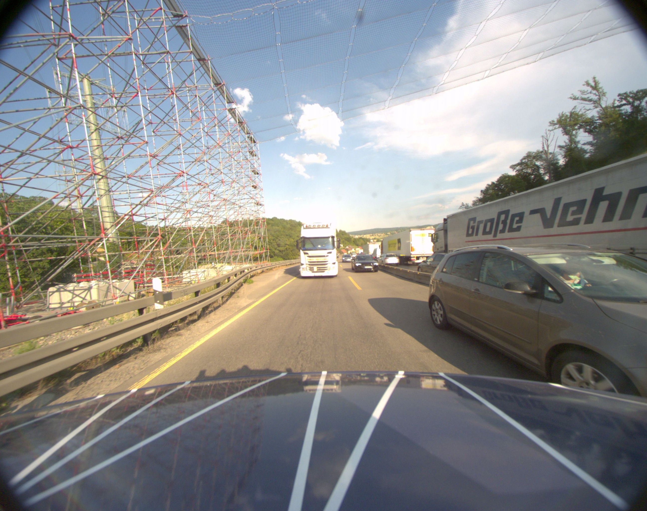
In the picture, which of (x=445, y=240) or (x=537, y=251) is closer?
(x=537, y=251)

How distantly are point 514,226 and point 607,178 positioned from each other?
3.66m

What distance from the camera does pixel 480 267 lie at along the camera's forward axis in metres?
3.83

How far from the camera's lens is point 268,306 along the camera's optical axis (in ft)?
24.9

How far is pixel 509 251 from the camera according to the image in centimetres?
1078

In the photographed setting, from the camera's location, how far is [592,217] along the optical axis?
24.1 ft

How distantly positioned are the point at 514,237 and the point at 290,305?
10576 mm

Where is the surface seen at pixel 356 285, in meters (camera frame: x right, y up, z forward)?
(1.64, -1.42, 11.70)

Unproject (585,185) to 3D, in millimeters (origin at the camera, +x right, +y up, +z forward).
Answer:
(8646, 2412, 7517)

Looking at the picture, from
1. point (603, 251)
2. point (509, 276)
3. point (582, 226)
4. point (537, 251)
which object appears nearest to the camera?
point (509, 276)

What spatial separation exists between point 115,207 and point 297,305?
8855mm

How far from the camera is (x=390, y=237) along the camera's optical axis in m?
32.9

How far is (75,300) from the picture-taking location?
25.5ft

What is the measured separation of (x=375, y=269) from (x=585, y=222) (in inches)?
492

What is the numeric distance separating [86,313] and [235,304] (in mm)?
4341

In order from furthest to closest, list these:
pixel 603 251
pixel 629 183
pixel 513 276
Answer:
1. pixel 603 251
2. pixel 629 183
3. pixel 513 276

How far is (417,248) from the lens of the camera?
23847mm

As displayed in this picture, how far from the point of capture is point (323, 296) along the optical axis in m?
9.21

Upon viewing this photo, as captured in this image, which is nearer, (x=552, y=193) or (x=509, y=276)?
(x=509, y=276)

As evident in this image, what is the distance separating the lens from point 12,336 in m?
5.78

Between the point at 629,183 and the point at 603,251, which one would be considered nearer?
the point at 629,183

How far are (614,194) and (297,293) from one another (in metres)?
10.9

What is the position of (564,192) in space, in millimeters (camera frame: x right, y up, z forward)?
(8652, 2372, 8208)
